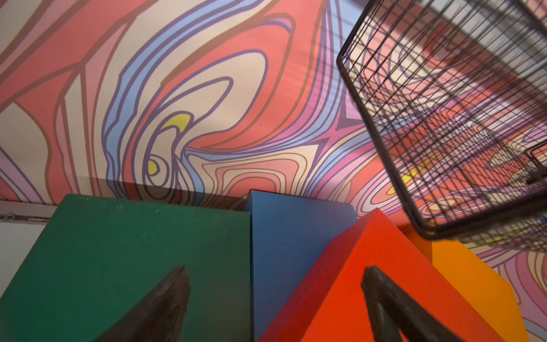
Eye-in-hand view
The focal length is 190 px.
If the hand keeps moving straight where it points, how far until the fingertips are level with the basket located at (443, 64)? 193 mm
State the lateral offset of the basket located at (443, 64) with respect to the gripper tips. Right by 201 mm
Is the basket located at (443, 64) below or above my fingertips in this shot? Above
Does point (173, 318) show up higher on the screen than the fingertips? No
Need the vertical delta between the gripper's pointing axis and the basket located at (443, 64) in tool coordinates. Up by 88 mm
